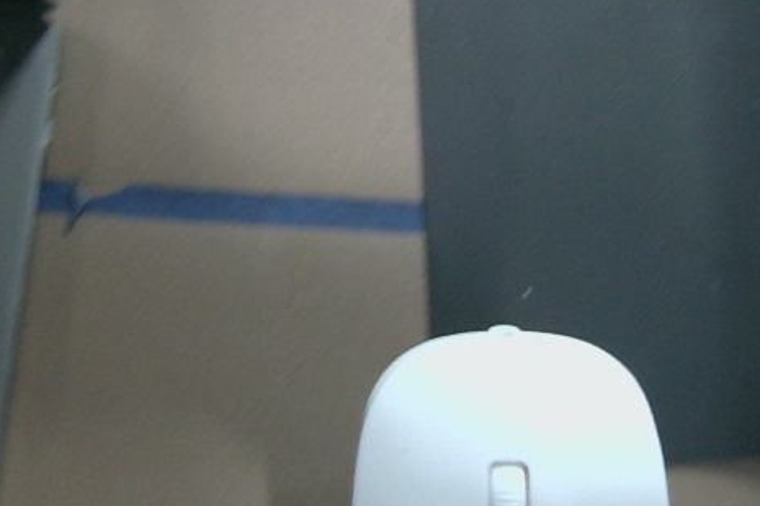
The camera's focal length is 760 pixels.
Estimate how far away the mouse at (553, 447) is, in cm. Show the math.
Real size ≈ 5.5 cm
Edge pixels: (358, 447), (661, 447)
Size in pixels = 661 - 358 = 303 px
Depth = focal length × real size / size in pixels = 760 × 5.5 / 303 = 13.8 cm
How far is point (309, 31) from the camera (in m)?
0.238
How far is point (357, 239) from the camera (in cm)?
22.5
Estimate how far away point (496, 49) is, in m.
0.247
